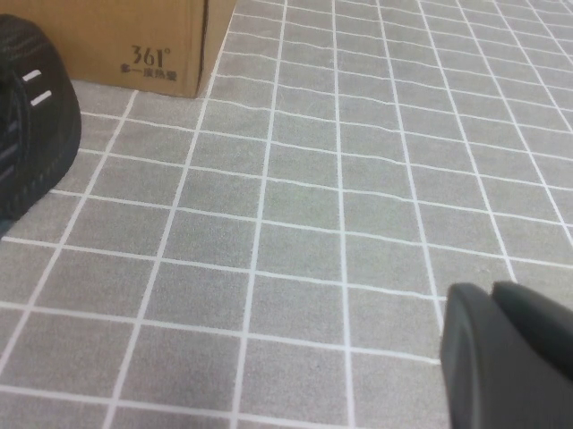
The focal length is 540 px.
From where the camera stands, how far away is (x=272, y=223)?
30.6 centimetres

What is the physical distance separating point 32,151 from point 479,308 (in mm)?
246

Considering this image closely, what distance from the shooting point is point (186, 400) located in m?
0.223

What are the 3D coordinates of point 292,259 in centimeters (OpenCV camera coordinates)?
(0.7, 2.1, 28.9)

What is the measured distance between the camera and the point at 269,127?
0.376m

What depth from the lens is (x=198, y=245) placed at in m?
0.286

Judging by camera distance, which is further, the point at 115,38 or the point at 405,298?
the point at 115,38

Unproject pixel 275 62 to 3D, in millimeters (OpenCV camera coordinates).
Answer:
(-3, -131, 444)

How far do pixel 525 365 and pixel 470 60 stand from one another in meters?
0.484

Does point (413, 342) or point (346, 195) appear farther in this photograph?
point (346, 195)

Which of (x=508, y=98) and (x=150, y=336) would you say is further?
(x=508, y=98)

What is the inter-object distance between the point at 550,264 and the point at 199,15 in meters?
0.261

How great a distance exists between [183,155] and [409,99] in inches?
7.87

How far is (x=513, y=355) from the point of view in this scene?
0.079m

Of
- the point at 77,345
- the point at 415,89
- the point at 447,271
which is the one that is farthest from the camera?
the point at 415,89

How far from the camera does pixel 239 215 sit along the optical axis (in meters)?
0.307

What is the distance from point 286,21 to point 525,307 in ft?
1.481

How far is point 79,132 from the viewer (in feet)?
1.062

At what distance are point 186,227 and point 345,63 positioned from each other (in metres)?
0.242

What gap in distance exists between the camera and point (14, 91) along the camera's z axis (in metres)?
0.269

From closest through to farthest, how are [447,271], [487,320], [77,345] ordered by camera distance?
1. [487,320]
2. [77,345]
3. [447,271]

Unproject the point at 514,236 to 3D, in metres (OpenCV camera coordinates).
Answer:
(0.144, 0.010, 0.332)

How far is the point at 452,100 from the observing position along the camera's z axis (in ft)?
1.460
